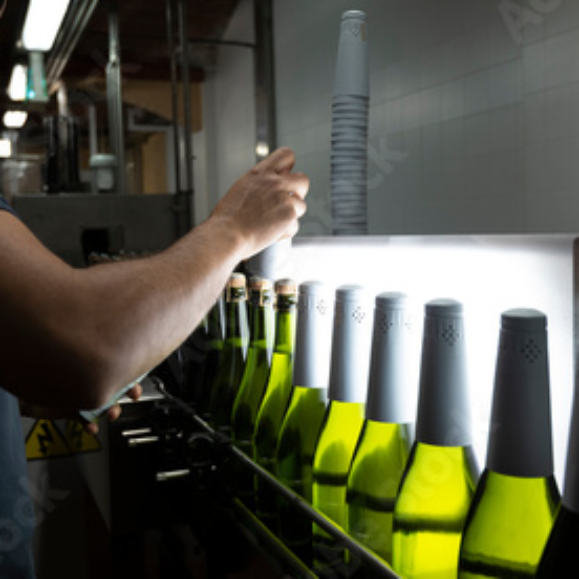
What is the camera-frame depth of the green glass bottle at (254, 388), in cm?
100.9
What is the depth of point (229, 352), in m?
1.124
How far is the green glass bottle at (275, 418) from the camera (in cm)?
95.7
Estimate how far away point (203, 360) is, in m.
1.211
